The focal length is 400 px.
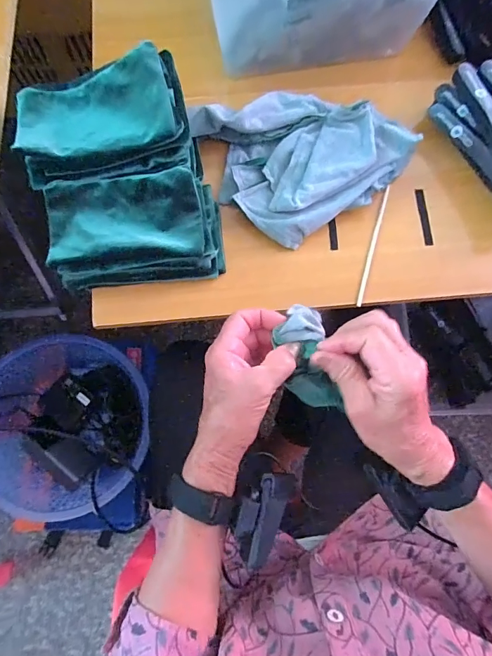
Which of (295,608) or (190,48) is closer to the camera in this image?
(295,608)

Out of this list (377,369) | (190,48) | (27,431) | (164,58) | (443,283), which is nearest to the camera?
(377,369)

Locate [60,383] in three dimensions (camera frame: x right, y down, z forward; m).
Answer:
(-0.321, 0.096, 0.691)

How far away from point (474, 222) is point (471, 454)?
2.006 ft

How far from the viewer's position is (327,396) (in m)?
0.350

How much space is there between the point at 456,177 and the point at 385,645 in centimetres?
52.5

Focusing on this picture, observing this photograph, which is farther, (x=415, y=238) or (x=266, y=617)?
(x=415, y=238)

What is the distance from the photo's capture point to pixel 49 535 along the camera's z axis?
841mm

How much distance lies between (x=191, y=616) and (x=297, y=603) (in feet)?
0.293

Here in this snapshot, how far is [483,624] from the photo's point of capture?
401 millimetres

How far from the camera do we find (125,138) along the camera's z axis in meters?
0.398

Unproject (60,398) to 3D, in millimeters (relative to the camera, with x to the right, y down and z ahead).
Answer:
(-321, 122, 687)

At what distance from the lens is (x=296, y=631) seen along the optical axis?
1.036 ft

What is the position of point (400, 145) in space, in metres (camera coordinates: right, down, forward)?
(0.182, -0.214, 0.468)

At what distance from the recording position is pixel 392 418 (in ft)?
0.990

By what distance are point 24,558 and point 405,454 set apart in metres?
0.917

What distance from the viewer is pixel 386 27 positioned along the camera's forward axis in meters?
0.522

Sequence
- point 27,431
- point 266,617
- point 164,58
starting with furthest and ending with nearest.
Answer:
1. point 27,431
2. point 164,58
3. point 266,617

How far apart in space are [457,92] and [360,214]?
0.180 metres

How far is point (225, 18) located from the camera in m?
0.454

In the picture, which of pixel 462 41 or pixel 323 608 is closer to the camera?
pixel 323 608

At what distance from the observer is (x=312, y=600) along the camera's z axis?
337 mm

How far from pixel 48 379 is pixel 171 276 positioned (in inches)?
14.76
